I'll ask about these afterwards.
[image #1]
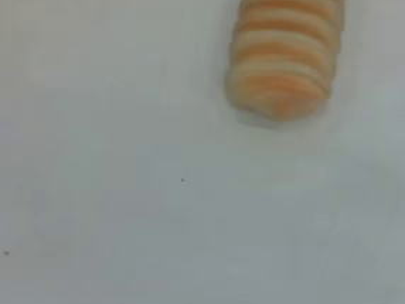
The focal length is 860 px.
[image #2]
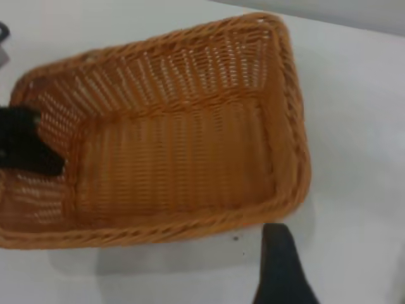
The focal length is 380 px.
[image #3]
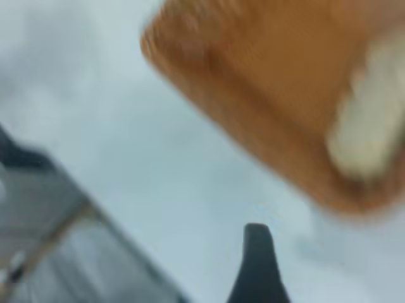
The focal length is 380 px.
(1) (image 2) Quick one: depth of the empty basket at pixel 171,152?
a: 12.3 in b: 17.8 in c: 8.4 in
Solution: b
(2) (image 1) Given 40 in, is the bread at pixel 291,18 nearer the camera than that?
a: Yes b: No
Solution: a
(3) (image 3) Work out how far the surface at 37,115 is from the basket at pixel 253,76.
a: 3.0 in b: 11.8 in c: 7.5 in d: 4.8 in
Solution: b
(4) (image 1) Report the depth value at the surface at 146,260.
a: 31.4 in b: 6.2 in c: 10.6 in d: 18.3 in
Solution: d
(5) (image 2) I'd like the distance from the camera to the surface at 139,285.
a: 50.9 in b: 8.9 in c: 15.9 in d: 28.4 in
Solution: c
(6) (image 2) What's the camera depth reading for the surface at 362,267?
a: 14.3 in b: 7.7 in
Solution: a
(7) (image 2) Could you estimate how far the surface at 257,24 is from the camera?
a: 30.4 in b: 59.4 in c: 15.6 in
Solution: c
